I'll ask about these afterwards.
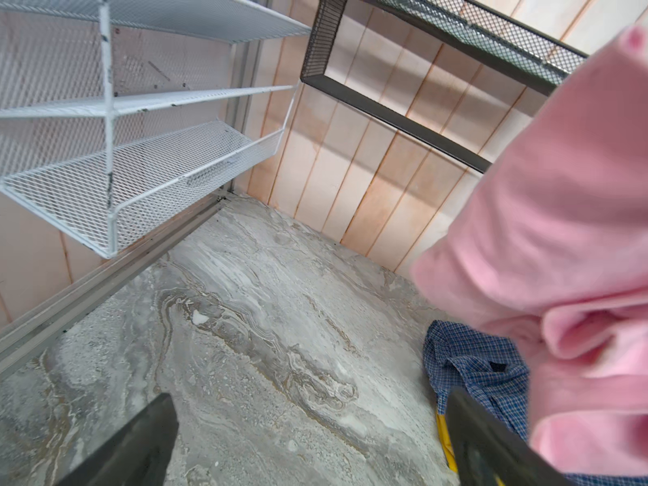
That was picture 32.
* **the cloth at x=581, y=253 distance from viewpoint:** 13.0 cm
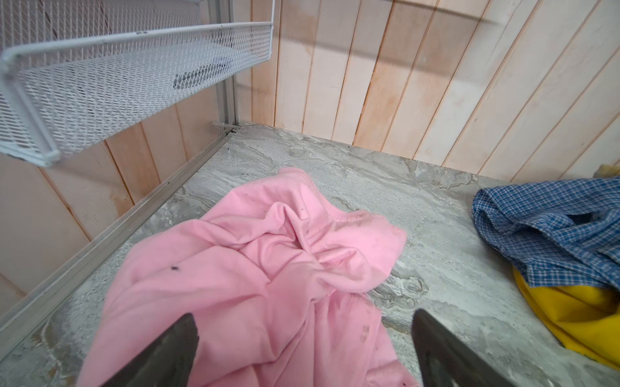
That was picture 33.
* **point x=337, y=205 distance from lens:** 32.1 cm
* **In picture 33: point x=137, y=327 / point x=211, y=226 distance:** 9.4 cm
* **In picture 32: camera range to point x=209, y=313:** 35.4 cm
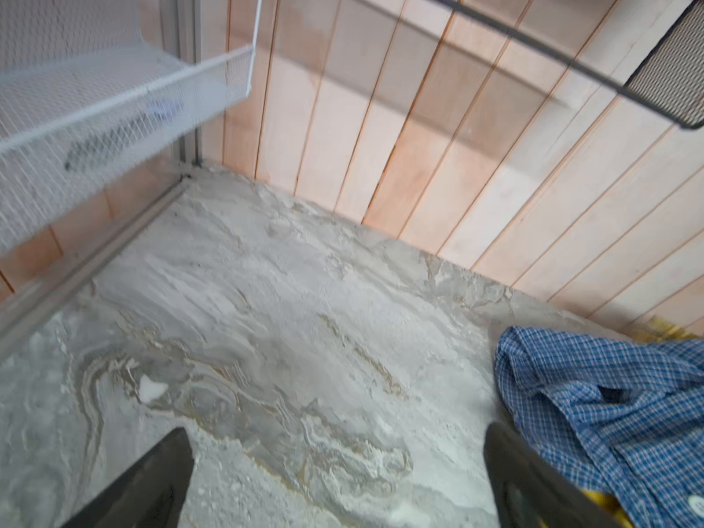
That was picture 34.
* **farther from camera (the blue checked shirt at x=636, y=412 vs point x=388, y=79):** Point x=388, y=79
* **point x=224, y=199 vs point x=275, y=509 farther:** Point x=224, y=199
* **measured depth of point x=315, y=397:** 26.7 cm
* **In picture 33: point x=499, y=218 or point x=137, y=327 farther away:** Point x=499, y=218
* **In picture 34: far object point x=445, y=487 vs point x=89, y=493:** Point x=445, y=487
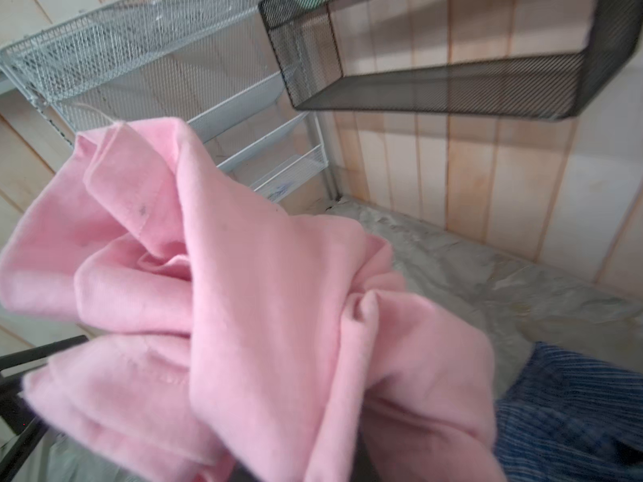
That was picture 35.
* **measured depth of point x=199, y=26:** 36.0 cm
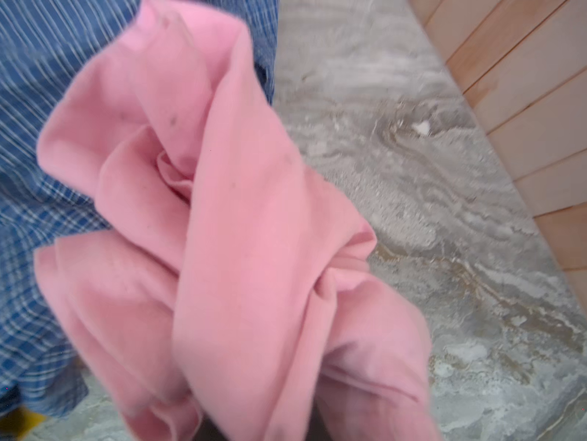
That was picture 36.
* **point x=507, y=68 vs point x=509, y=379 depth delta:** 9.8 cm
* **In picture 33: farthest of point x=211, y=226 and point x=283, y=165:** Point x=283, y=165
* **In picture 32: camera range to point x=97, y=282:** 34.5 cm
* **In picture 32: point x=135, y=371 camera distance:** 27.3 cm
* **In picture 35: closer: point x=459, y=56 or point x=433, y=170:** Point x=459, y=56
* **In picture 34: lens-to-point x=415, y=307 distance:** 38.3 cm
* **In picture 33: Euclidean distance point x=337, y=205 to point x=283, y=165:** 11.7 cm
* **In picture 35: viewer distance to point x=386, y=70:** 41.8 cm
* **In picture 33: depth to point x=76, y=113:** 11.0 cm
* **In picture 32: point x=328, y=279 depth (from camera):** 49.2 cm
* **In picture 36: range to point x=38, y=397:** 11.9 cm
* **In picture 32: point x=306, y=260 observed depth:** 50.6 cm
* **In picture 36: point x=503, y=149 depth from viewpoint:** 37.9 cm
